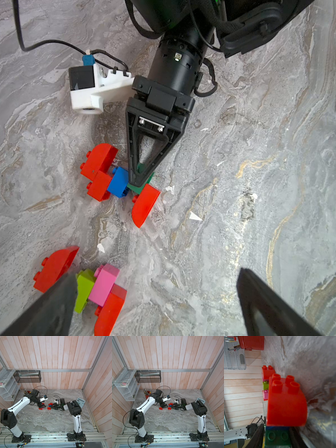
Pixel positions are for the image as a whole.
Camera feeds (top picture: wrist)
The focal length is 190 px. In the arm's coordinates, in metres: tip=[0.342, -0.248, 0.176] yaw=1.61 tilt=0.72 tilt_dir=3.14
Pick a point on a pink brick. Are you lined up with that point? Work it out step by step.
Pink brick: at (104, 280)
Where the gripper would land if lowered vertically: (153, 244)
Gap right in the picture ≈ -0.055 m
Gap up in the picture ≈ -0.032 m
Picture right, in the arm's axes = (cos(yaw), sin(yaw)) = (cos(1.61), sin(1.61)) = (-0.039, 0.999)
Picture up, in the arm's axes = (-sin(yaw), cos(yaw)) = (-0.999, -0.039)
Move = gap right × picture right + gap up × picture up = -0.055 × (-0.039, 0.999) + (-0.032) × (-0.999, -0.039) = (0.034, -0.054) m
New position = tip + move = (0.342, -0.248) + (0.034, -0.054) = (0.376, -0.302) m
Length of the move = √(0.034² + (-0.054)²) = 0.064 m
Lined up (within 0.02 m)? 0.064 ≥ 0.02, so no
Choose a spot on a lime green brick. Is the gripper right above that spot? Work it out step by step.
Lime green brick: at (84, 286)
Where the gripper would land if lowered vertically: (153, 244)
Gap right in the picture ≈ -0.077 m
Gap up in the picture ≈ -0.037 m
Picture right, in the arm's axes = (cos(yaw), sin(yaw)) = (cos(1.61), sin(1.61)) = (-0.039, 0.999)
Picture up, in the arm's axes = (-sin(yaw), cos(yaw)) = (-0.999, -0.039)
Move = gap right × picture right + gap up × picture up = -0.077 × (-0.039, 0.999) + (-0.037) × (-0.999, -0.039) = (0.040, -0.075) m
New position = tip + move = (0.342, -0.248) + (0.040, -0.075) = (0.382, -0.323) m
Length of the move = √(0.040² + (-0.075)²) = 0.085 m
Lined up (within 0.02 m)? 0.085 ≥ 0.02, so no
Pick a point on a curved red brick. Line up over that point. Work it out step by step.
Curved red brick: at (144, 203)
Where the gripper would land if lowered vertically: (153, 244)
Gap right in the picture ≈ -0.010 m
Gap up in the picture ≈ 0.047 m
Picture right, in the arm's axes = (cos(yaw), sin(yaw)) = (cos(1.61), sin(1.61)) = (-0.039, 0.999)
Picture up, in the arm's axes = (-sin(yaw), cos(yaw)) = (-0.999, -0.039)
Move = gap right × picture right + gap up × picture up = -0.010 × (-0.039, 0.999) + 0.047 × (-0.999, -0.039) = (-0.047, -0.012) m
New position = tip + move = (0.342, -0.248) + (-0.047, -0.012) = (0.295, -0.260) m
Length of the move = √((-0.047)² + (-0.012)²) = 0.049 m
Already lined up (within 0.02 m)? 0.049 ≥ 0.02, so no
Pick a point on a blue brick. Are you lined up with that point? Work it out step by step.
Blue brick: at (119, 181)
Where the gripper would land if lowered vertically: (153, 244)
Gap right in the picture ≈ -0.041 m
Gap up in the picture ≈ 0.073 m
Picture right, in the arm's axes = (cos(yaw), sin(yaw)) = (cos(1.61), sin(1.61)) = (-0.039, 0.999)
Picture up, in the arm's axes = (-sin(yaw), cos(yaw)) = (-0.999, -0.039)
Move = gap right × picture right + gap up × picture up = -0.041 × (-0.039, 0.999) + 0.073 × (-0.999, -0.039) = (-0.071, -0.044) m
New position = tip + move = (0.342, -0.248) + (-0.071, -0.044) = (0.271, -0.292) m
Length of the move = √((-0.071)² + (-0.044)²) = 0.084 m
Lined up (within 0.02 m)? 0.084 ≥ 0.02, so no
